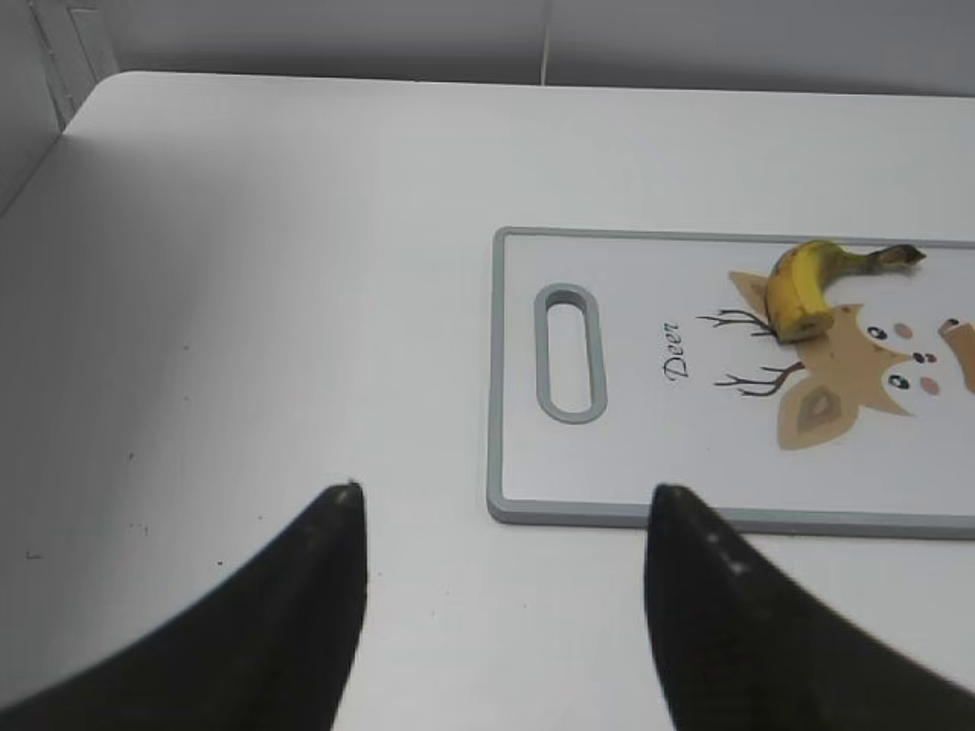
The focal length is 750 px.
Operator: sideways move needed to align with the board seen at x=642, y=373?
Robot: Roughly 8.6 cm right.
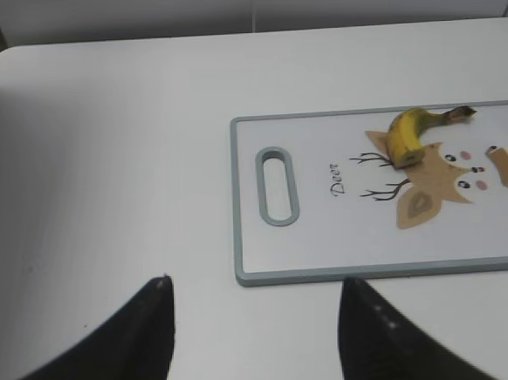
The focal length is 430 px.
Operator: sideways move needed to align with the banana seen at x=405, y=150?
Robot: Roughly 15.9 cm right.
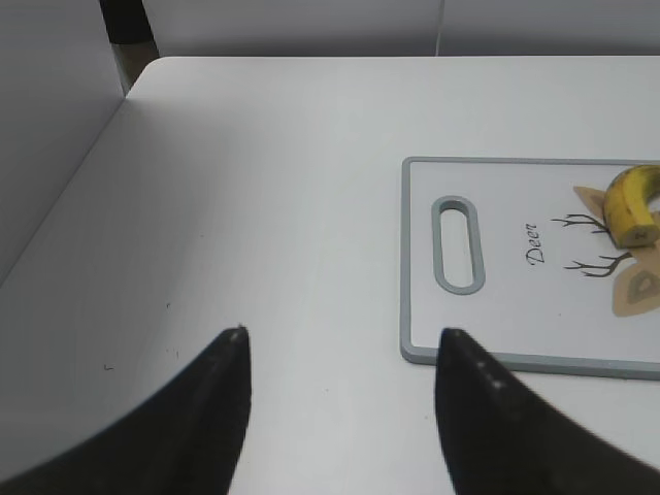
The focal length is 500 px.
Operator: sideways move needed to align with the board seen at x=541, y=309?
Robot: Roughly 15.8 cm right.
